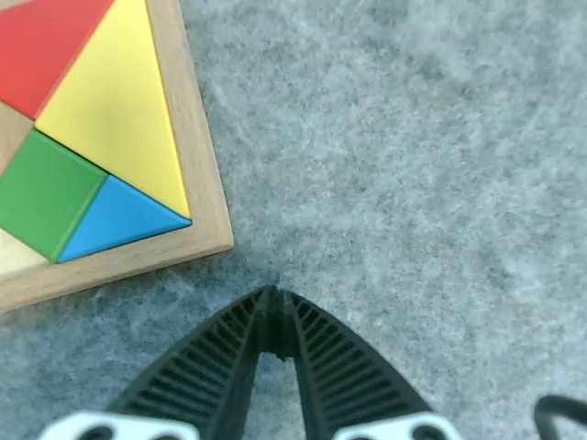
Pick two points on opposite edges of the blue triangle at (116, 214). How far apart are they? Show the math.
True size ≈ 2.3 cm
Edges: (106, 179), (125, 243)
Apparent size = √((125 - 106)² + (243 - 179)²) = 67 px
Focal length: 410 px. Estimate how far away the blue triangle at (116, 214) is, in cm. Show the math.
Depth = focal length · true size / apparent size = 410 · 2.3 / 67 = 14.1 cm
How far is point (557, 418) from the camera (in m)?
0.118
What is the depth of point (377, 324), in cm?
12.9
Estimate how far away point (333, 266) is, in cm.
13.4
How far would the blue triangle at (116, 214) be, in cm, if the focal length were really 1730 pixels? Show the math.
Depth = focal length · true size / apparent size = 1730 · 2.3 / 67 = 59.4 cm
